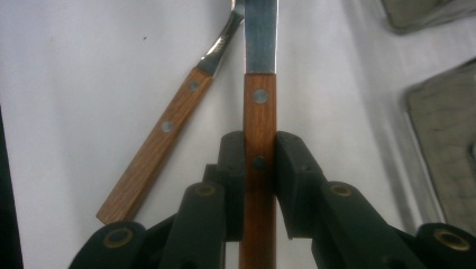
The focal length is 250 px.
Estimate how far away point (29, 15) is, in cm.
14.9
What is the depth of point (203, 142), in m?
0.144
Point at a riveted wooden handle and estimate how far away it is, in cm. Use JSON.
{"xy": [122, 203], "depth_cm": 12.8}
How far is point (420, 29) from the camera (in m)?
0.152
